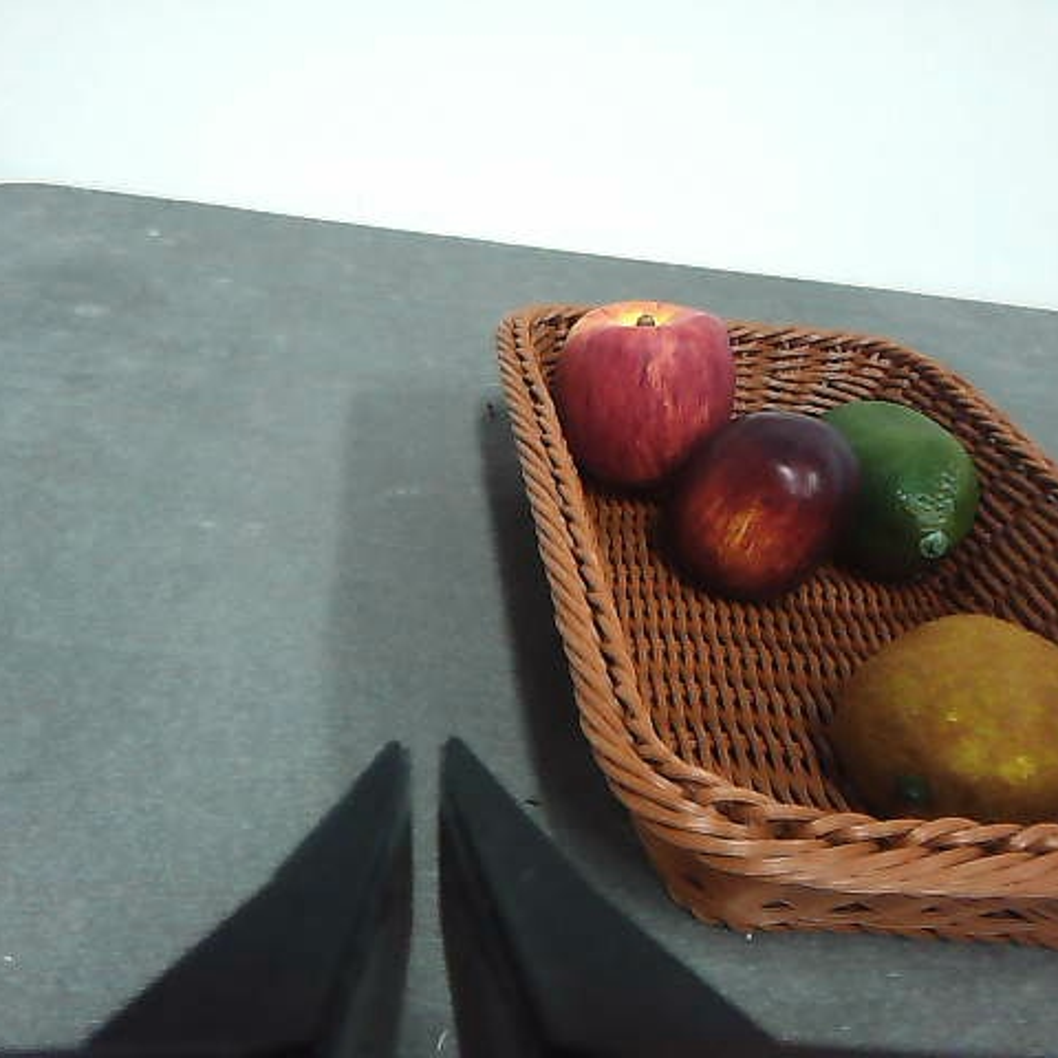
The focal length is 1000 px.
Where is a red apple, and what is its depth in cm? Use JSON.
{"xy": [646, 393], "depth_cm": 37.0}
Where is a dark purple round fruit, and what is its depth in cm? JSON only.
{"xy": [759, 501], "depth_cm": 32.8}
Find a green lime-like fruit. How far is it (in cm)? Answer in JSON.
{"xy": [907, 486], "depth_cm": 35.0}
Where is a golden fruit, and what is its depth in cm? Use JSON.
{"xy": [966, 717], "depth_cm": 25.1}
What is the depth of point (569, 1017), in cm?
6.9
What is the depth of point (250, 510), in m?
0.388
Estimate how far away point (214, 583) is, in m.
0.347
